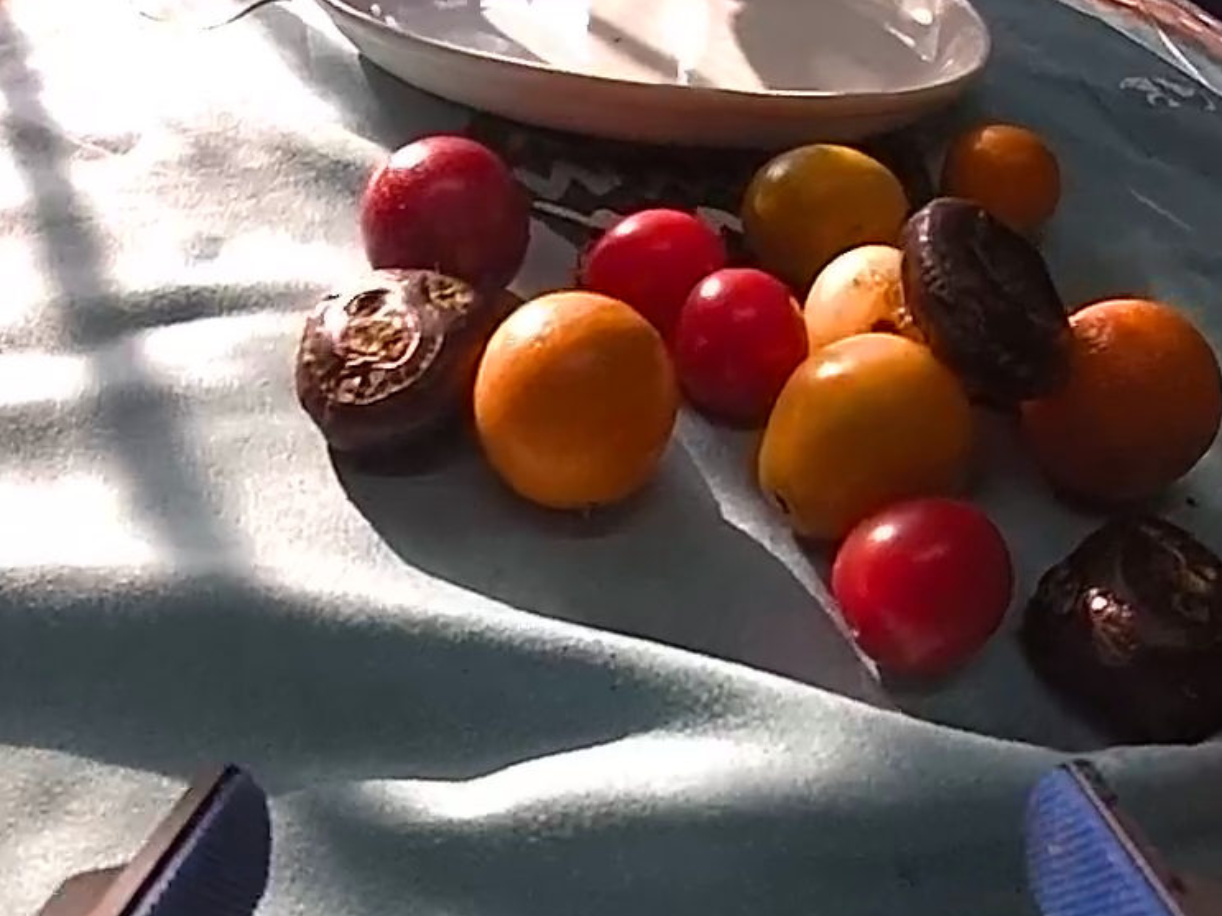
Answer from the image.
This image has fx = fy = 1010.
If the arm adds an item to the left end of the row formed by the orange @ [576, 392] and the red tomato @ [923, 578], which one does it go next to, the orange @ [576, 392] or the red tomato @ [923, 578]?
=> the orange
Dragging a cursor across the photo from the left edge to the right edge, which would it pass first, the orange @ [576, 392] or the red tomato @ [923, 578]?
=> the orange
